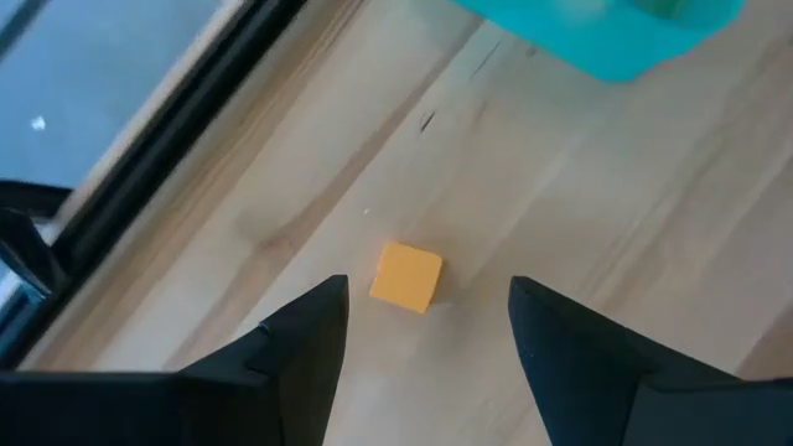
| TCP vertical move in camera frame for the teal bin near [595, 30] | Up |
| left or right from the jaws to the teal bin near [595, 30] | Right |
| the small orange cube near [407, 275] along-axis offset from the jaw tips | 8.3 cm |
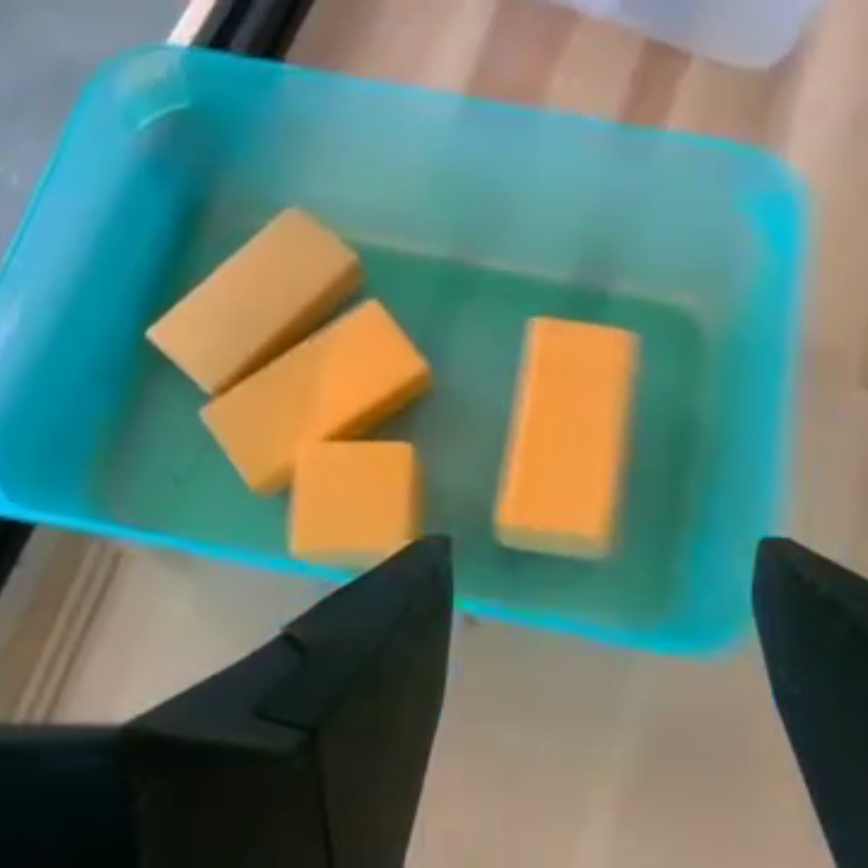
| TCP vertical move in camera frame for the teal bin near [10, 362] | Up |
| left or right from the jaws to the teal bin near [10, 362] | Left |
| the teal bin near [10, 362] along-axis offset from the jaw tips | 8.2 cm |
